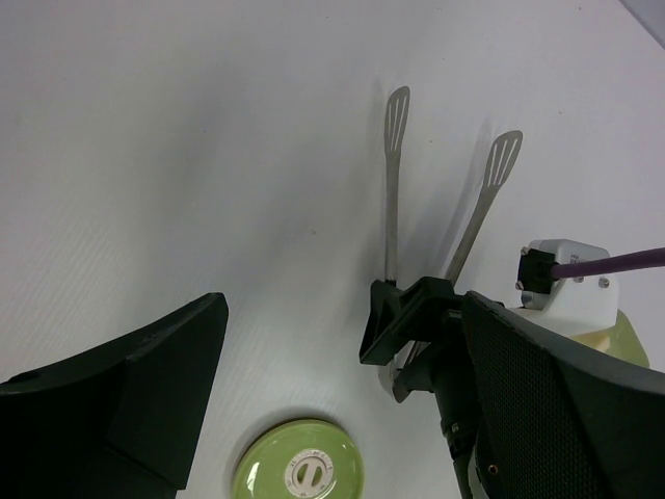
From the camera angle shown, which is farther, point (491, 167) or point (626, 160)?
point (626, 160)

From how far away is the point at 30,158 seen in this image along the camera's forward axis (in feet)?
0.917

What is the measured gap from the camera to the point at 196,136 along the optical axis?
314mm

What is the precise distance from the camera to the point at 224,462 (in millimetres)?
332

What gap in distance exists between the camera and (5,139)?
0.274 metres

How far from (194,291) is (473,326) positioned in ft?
0.791

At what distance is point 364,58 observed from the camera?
356 mm

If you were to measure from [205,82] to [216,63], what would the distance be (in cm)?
1.8

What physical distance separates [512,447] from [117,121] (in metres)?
0.318

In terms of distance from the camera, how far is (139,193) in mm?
303

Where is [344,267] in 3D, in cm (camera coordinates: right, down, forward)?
(0.6, 1.5, 35.9)

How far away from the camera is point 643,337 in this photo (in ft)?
1.612

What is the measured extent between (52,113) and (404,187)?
281 mm

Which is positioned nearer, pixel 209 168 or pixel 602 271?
pixel 602 271

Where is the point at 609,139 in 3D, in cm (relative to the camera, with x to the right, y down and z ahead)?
(31.0, -12.6, 45.8)

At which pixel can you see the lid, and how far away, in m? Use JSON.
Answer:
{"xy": [300, 474], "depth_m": 0.345}

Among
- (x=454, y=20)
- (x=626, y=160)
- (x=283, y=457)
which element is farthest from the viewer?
(x=626, y=160)

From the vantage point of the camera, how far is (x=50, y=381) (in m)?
0.069
